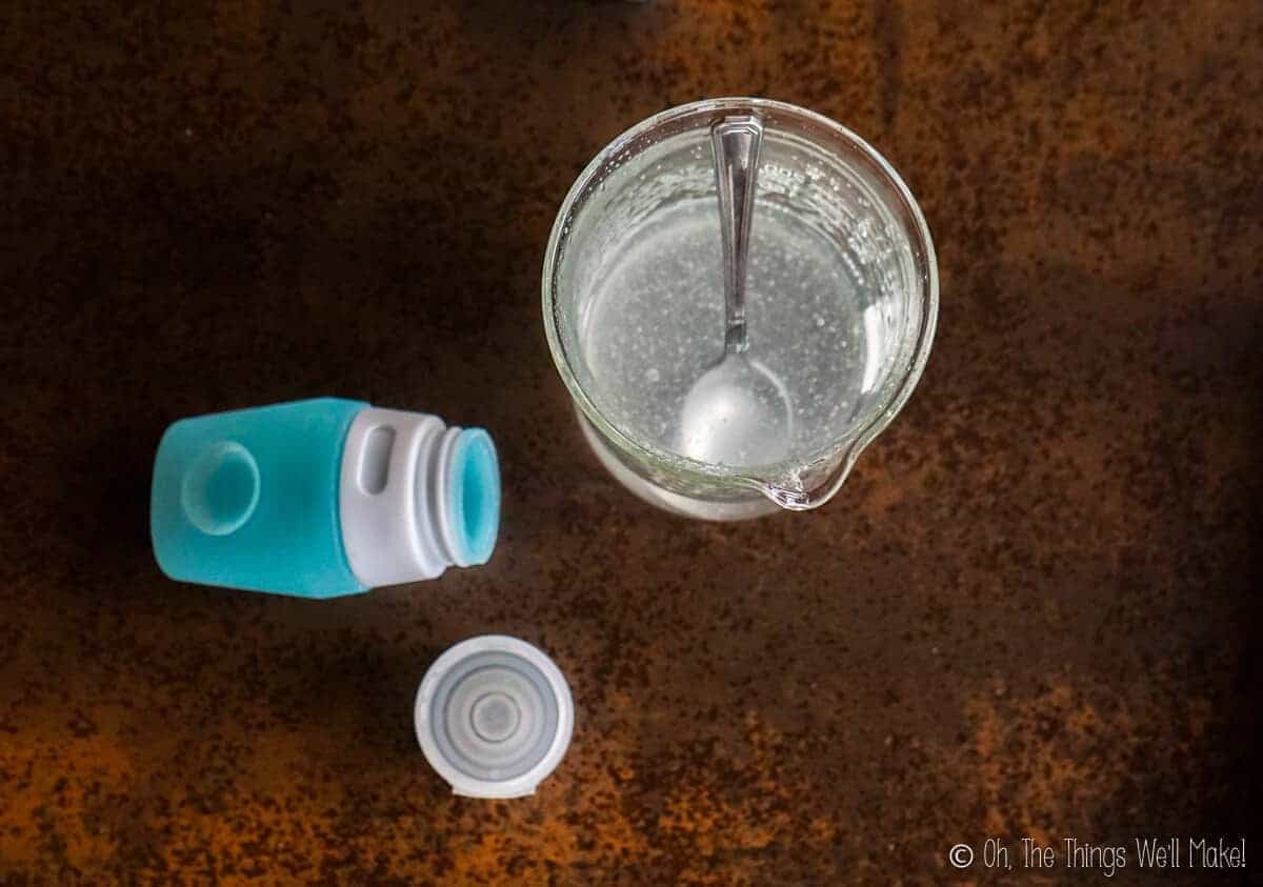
I'd like to know the width of the cap lid @ (494, 717). Answer in a sentence.
I'd estimate 4.2 centimeters.
Determine whether the glass beaker @ (797, 303) is narrower than 7 centimeters. Answer yes or no.
no
What would a ruler say the teal silicone bottle @ (322, 497) is, lengthwise? Tell me briefly.
Best guess, 8.7 centimeters.
